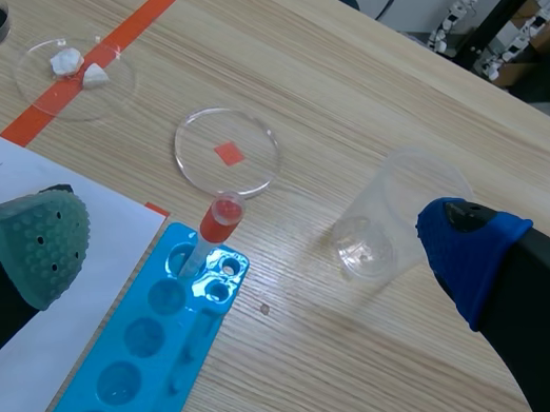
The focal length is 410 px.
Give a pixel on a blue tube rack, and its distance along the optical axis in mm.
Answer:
(151, 349), 203 mm

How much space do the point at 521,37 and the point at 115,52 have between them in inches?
72.27

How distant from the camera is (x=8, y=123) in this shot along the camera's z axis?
313 mm

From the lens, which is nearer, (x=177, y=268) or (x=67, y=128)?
(x=177, y=268)

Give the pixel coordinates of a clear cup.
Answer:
[392,213]

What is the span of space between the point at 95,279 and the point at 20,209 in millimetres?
206

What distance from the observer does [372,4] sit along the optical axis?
162.6cm

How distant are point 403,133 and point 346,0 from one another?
74.1 cm

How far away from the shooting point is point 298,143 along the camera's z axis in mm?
389

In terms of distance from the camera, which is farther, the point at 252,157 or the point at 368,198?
the point at 252,157

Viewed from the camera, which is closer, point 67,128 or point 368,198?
point 368,198

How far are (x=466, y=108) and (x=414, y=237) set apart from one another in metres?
0.314

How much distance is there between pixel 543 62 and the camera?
1853 mm

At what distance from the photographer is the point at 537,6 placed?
5.222 ft

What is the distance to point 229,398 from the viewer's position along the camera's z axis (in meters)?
0.268

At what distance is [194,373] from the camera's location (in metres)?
0.212

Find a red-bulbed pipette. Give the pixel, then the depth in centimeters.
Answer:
[215,224], 15.4 centimeters

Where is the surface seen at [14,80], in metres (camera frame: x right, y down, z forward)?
(-0.207, -0.100, 0.331)

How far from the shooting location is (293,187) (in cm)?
36.3

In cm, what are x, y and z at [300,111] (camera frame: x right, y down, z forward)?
(2.6, -9.5, 41.0)
